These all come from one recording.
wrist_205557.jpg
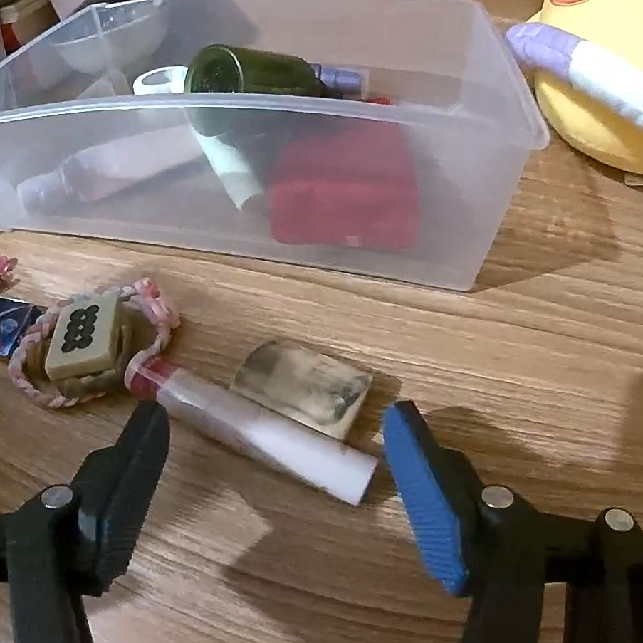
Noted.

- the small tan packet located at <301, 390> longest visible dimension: 39 millimetres
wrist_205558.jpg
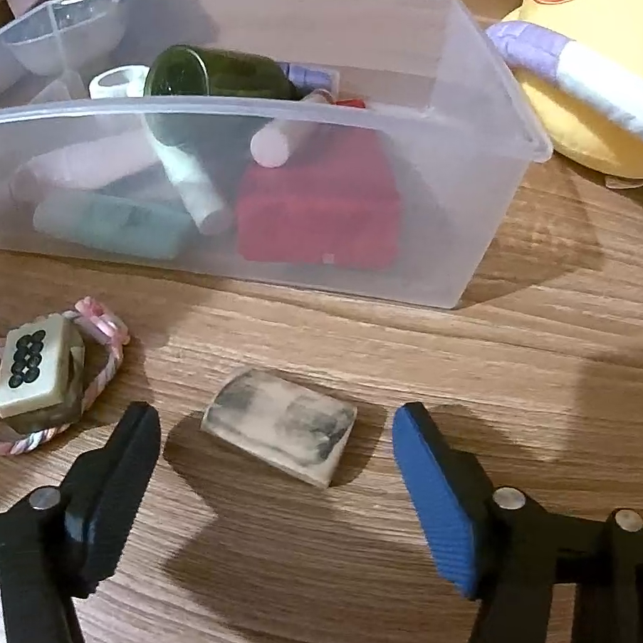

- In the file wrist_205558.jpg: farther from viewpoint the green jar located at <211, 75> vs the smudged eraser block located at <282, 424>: The green jar
